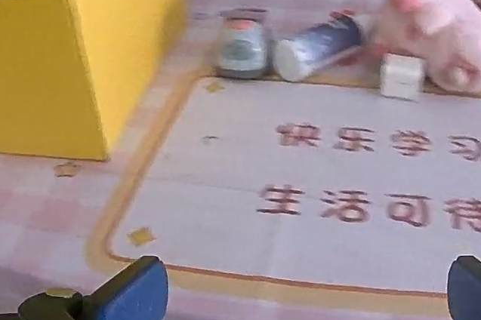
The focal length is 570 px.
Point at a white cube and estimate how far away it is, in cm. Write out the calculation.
Location: (399, 77)
Edges: (379, 74), (423, 80)
Span in the image = sqrt((423 - 379)^2 + (80 - 74)^2) = 44 px
Real span ≈ 3.3 cm
Distance = focal length * real span / span in the image = 570 * 3.3 / 44 = 42.8 cm
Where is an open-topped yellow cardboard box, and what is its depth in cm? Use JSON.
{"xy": [1, 75], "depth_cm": 31.6}
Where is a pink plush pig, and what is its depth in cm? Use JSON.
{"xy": [439, 29], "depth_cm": 39.7}
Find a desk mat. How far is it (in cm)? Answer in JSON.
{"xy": [477, 195], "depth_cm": 33.0}
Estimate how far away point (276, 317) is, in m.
0.263
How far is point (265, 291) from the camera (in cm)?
27.5
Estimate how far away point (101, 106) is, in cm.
33.6
